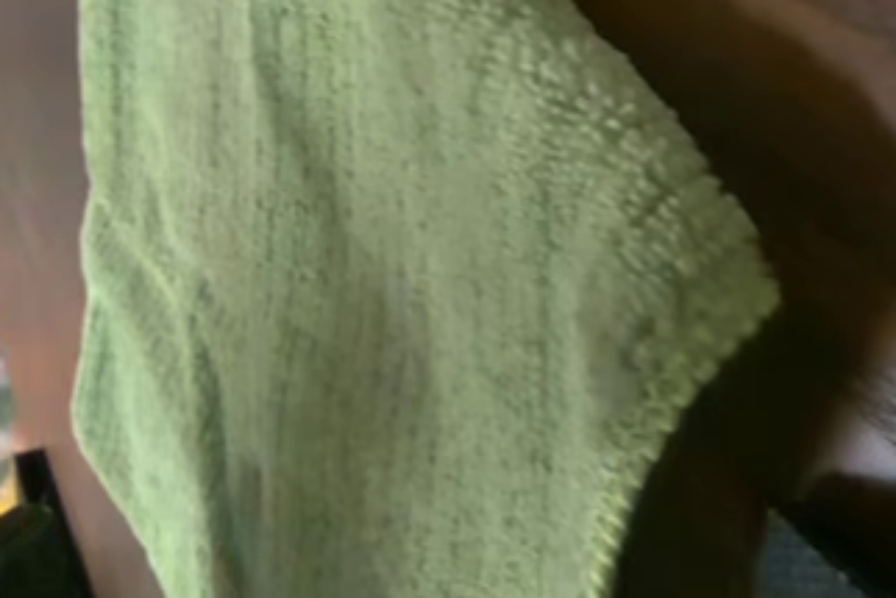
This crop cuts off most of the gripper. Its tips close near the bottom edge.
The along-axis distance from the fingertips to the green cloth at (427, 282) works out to 0.052 meters.
